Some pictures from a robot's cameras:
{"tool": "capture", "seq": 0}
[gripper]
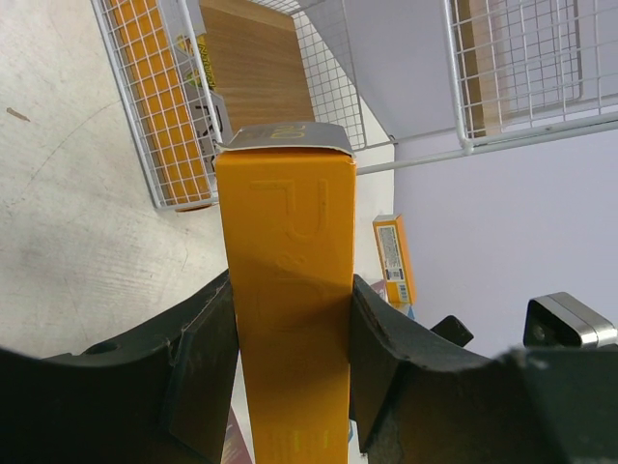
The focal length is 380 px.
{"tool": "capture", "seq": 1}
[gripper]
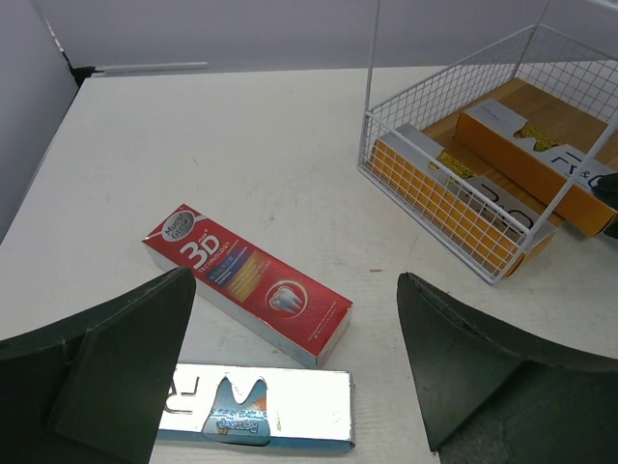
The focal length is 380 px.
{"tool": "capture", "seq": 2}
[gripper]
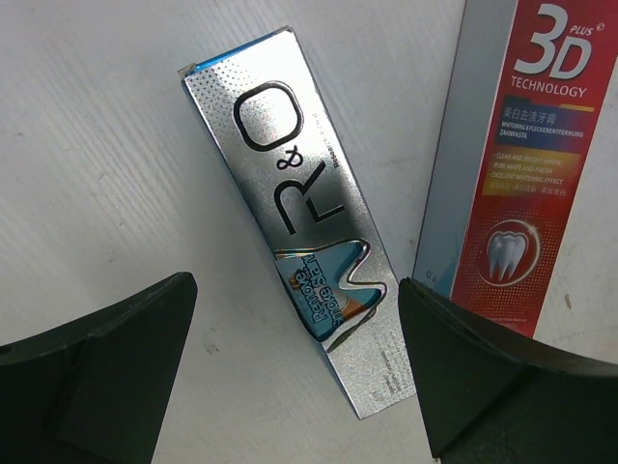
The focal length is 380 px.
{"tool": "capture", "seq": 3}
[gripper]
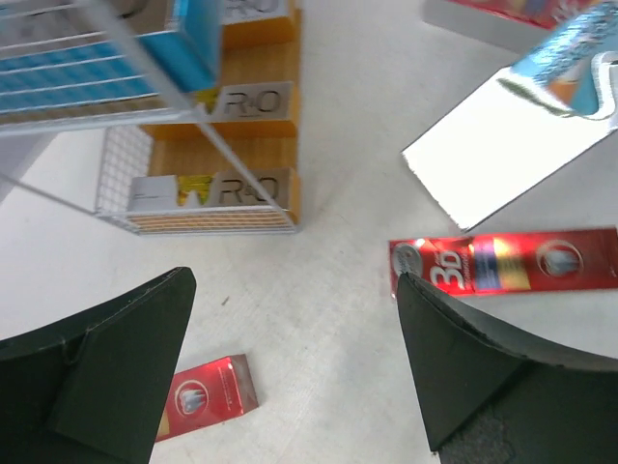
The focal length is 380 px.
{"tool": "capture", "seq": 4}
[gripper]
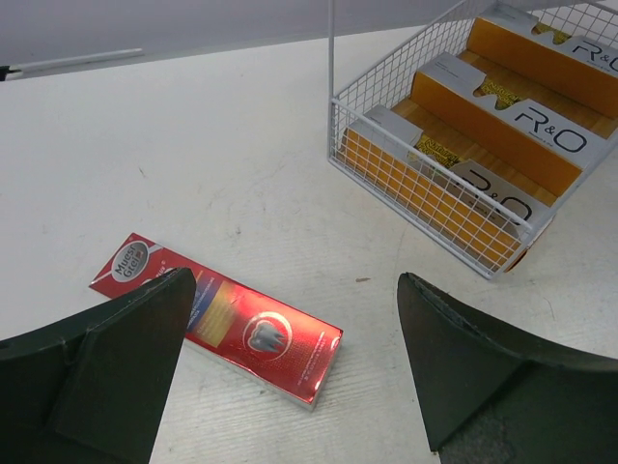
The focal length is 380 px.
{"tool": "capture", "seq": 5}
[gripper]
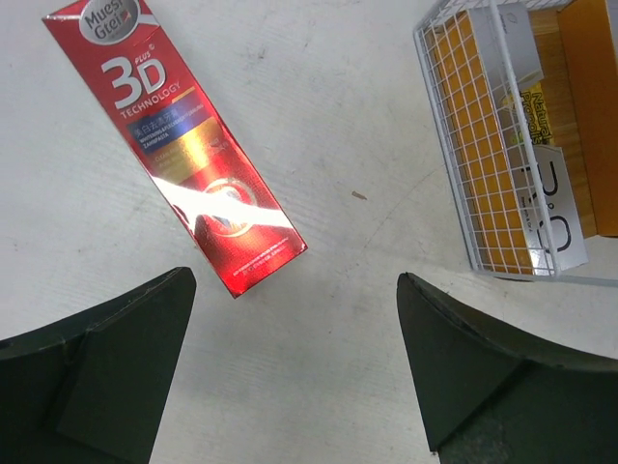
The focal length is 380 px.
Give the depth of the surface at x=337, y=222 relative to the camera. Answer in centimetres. Around 28.1 centimeters
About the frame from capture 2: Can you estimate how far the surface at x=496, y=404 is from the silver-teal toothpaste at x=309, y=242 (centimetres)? Around 10.4 centimeters
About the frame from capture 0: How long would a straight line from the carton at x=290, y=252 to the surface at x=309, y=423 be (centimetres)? Around 7.6 centimeters
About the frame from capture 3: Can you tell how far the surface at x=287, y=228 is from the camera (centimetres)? Around 41.4 centimeters
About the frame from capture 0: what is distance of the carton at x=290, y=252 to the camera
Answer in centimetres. Around 11.4 centimeters
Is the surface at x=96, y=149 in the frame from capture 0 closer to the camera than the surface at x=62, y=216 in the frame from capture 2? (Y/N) N
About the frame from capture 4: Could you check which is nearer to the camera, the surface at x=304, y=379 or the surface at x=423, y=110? The surface at x=304, y=379
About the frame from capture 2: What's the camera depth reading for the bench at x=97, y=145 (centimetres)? Around 17.7 centimeters
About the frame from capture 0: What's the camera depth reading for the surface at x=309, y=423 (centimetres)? Around 14.7 centimeters
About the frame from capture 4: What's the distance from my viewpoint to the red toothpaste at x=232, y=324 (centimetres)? Around 27.5 centimeters
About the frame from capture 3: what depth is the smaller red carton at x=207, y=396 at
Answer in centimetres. Around 35.5 centimeters
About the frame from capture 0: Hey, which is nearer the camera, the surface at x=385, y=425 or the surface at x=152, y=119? The surface at x=385, y=425
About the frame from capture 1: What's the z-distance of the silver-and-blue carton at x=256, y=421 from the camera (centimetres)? Around 25.9 centimeters
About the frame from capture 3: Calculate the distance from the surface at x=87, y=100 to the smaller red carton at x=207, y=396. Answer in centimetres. Around 27.4 centimeters
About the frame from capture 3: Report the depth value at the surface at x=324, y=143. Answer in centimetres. Around 44.1 centimeters
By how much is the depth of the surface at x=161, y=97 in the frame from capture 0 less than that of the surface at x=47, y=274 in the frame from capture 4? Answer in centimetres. 6.8 centimeters
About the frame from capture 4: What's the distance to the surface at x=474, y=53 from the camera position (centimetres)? Around 46.4 centimeters
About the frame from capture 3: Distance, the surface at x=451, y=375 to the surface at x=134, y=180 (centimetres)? Around 40.6 centimeters
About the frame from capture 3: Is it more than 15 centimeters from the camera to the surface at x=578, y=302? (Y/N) Y
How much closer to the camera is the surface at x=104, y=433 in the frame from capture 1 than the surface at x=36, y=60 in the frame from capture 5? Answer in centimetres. 16.1 centimeters
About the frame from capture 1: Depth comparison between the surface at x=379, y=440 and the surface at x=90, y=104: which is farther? The surface at x=90, y=104
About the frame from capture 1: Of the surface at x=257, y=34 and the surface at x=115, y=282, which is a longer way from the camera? The surface at x=257, y=34
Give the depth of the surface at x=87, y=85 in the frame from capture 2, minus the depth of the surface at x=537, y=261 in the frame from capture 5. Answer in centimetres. -7.0 centimeters
